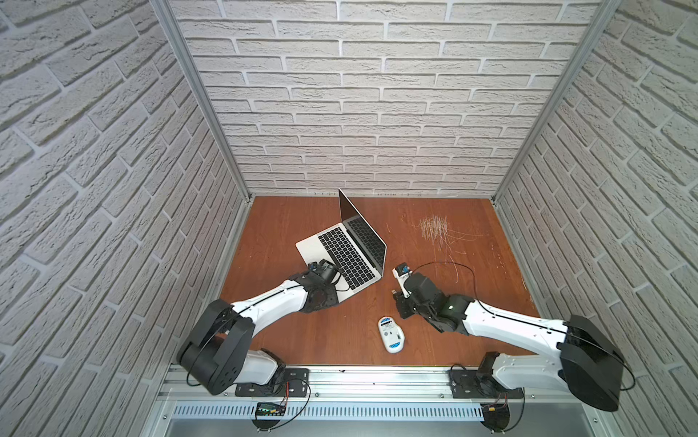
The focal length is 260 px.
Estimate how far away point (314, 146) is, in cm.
107.5
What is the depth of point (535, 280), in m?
1.014
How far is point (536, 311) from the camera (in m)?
0.896
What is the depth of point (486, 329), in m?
0.547
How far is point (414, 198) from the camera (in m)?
1.249
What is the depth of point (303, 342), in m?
0.833
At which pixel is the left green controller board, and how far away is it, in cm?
(263, 409), 73.6 cm
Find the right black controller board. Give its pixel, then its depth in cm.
(495, 415), 72.5 cm
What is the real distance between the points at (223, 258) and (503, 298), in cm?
108.1
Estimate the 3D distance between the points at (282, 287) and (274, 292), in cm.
3.4
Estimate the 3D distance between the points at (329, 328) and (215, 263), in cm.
52.9
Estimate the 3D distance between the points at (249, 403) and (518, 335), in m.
0.707
